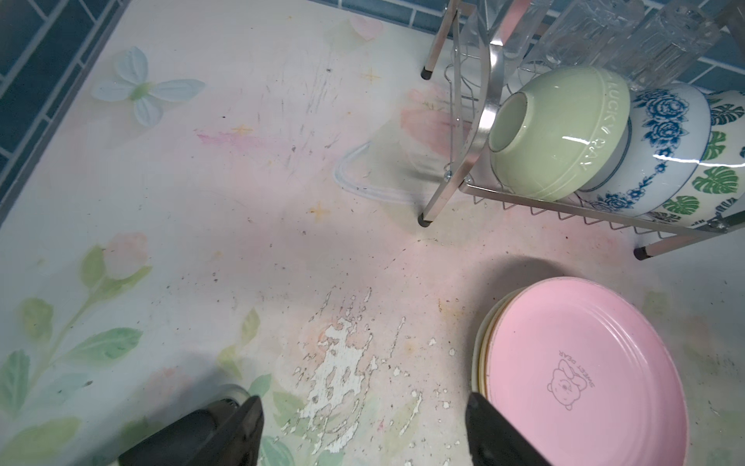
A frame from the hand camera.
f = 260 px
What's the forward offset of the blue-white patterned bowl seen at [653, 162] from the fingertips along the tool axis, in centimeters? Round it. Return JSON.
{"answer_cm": 17}

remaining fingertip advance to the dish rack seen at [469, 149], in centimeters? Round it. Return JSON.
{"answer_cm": 16}

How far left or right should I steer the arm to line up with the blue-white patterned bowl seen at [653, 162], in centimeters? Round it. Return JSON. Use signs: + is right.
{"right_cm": 26}

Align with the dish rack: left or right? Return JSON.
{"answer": "right"}

